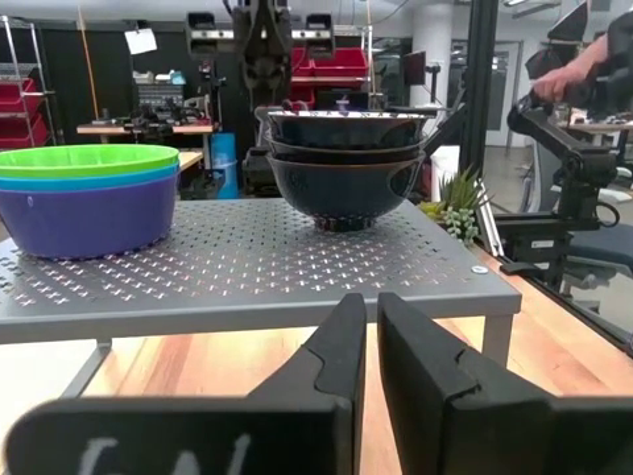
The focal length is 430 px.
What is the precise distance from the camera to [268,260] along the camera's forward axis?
0.869ft

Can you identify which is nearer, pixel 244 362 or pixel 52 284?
pixel 52 284

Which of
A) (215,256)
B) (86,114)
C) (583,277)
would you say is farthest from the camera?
(86,114)

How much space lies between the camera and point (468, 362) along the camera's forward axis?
6.8cm

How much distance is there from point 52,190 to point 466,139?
2.202 ft

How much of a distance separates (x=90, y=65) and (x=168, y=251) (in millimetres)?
4777

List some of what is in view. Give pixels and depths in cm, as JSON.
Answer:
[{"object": "dark blue bowl", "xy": [75, 217], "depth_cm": 25.3}, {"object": "light blue bowl", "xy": [77, 181], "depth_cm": 24.4}]

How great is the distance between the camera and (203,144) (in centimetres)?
357.4

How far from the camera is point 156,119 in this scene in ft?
11.87

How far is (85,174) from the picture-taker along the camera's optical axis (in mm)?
245

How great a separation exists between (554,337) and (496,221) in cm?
38.1

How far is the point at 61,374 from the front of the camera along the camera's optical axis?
1.301ft

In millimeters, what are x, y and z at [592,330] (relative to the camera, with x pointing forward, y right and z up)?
(459, 308, -104)

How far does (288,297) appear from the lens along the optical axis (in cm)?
21.7

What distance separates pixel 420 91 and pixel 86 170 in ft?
14.86

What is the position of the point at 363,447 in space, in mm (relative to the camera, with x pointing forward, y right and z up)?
(310, 35, -155)

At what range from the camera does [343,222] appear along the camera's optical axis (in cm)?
30.6

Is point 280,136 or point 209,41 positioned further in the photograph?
point 209,41
